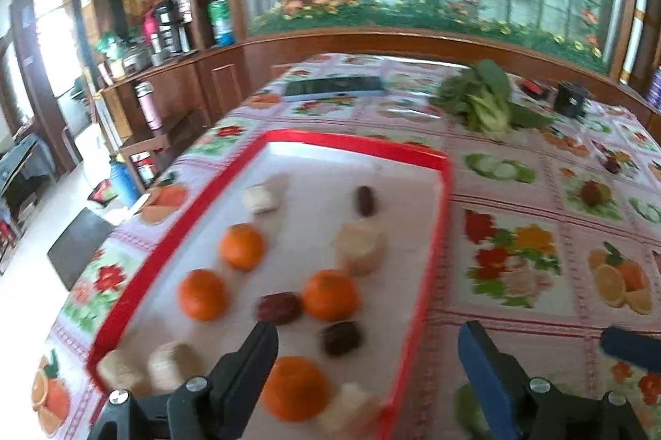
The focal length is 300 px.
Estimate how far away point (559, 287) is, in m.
0.20
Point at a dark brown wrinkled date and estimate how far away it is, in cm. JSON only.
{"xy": [279, 308], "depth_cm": 17.1}
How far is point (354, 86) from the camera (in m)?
0.42
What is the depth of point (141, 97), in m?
0.91
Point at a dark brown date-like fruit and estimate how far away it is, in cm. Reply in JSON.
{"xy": [342, 336], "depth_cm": 16.3}
